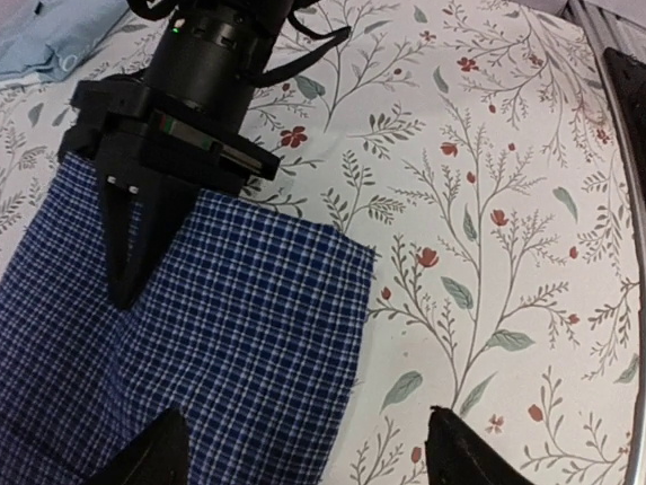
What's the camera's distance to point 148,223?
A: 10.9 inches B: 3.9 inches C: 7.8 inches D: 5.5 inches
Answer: D
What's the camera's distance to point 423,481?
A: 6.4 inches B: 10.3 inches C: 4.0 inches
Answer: A
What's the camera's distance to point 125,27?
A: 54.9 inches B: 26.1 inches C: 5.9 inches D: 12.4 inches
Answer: D
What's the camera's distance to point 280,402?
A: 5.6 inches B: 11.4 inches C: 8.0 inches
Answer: A
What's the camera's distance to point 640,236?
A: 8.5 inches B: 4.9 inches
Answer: A
